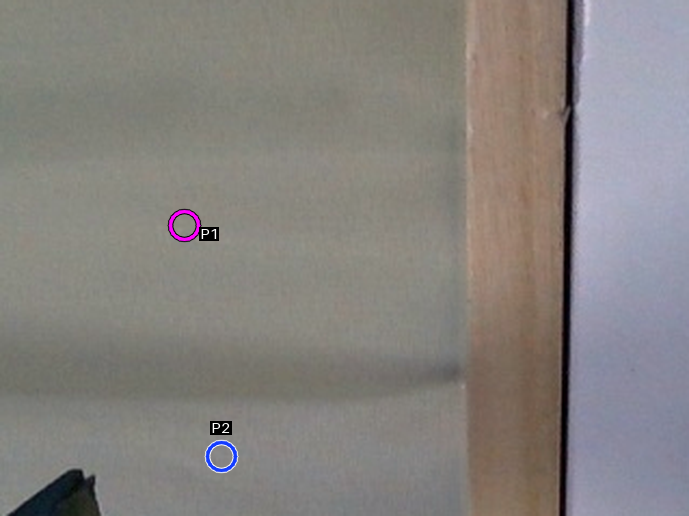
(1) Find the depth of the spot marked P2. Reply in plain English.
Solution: The distance between the lens and the spot marked P2 is 15.0 in.
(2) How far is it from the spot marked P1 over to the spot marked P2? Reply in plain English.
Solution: As the crow flies, the spot marked P1 to the spot marked P2 is 4.1 in.
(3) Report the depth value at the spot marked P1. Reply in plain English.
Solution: As far as I can tell, the spot marked P1 is 15.4 in from the camera.
